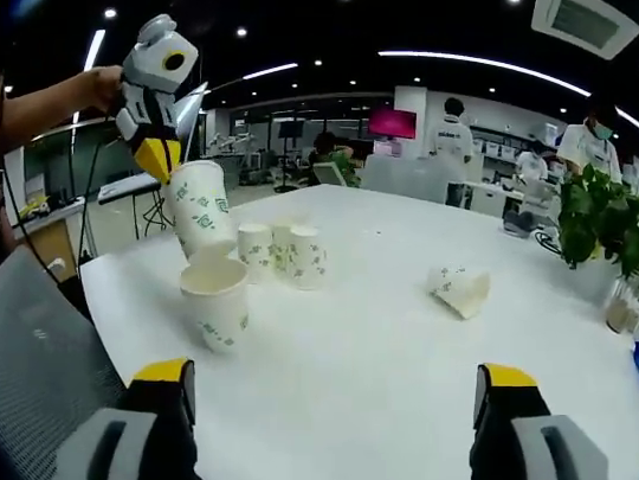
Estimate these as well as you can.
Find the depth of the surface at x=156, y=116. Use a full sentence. The surface at x=156, y=116 appears at a camera distance of 20.6 centimetres.
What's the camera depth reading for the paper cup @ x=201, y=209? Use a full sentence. The scene depth at the paper cup @ x=201, y=209 is 20.6 centimetres.
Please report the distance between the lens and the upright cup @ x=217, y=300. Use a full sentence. The scene depth at the upright cup @ x=217, y=300 is 21.0 centimetres.
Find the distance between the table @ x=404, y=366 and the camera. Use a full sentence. The table @ x=404, y=366 sits 23.5 centimetres from the camera.
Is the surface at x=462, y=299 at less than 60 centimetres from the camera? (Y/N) Y
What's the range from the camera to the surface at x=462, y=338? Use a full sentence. The scene depth at the surface at x=462, y=338 is 26.8 centimetres.
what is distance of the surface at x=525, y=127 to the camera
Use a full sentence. The surface at x=525, y=127 lies at roughly 339.6 centimetres from the camera.
